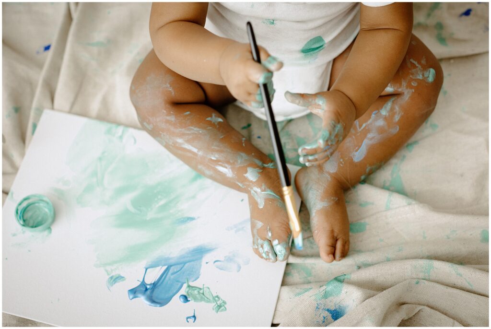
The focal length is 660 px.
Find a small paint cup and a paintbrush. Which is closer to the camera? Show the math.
Small paint cup: pixel (35, 213), depth ≈ 82.2 cm
Paintbrush: pixel (278, 151), depth ≈ 62.3 cm
Comparison: 62.3 < 82.2
Closer: paintbrush
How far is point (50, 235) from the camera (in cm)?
80.7
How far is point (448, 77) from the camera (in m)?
0.89
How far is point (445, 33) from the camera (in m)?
0.91
